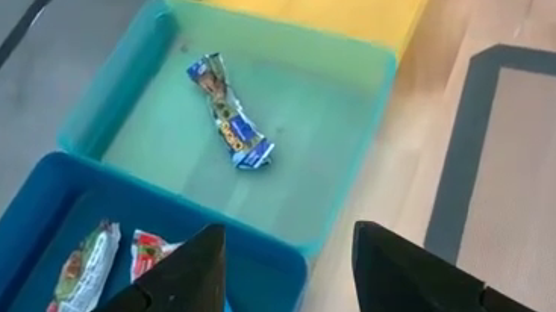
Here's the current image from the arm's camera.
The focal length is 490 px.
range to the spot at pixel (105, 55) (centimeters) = 172.1
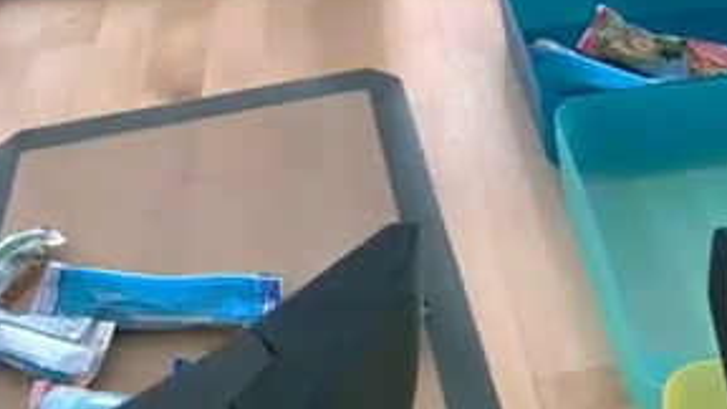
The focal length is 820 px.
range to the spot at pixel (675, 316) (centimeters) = 43.1
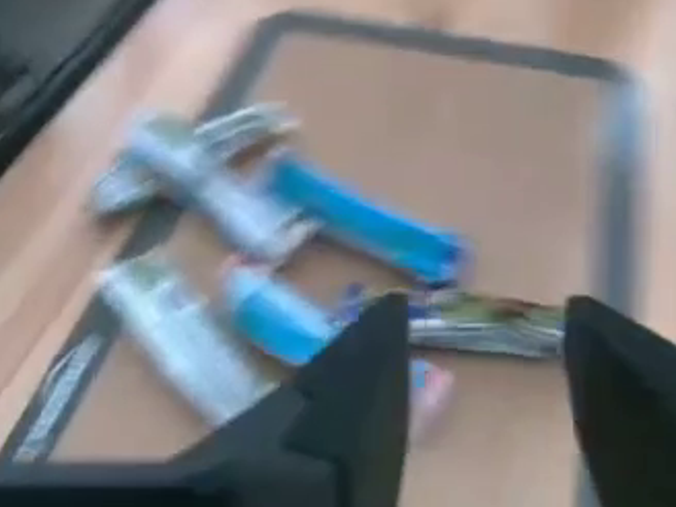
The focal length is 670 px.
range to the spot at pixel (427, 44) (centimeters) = 49.6
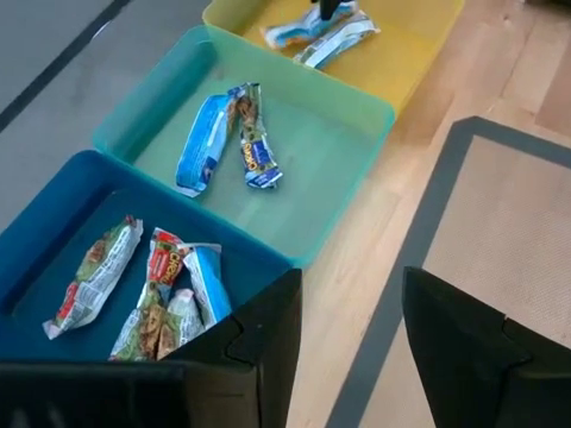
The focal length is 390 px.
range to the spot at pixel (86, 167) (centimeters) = 39.4
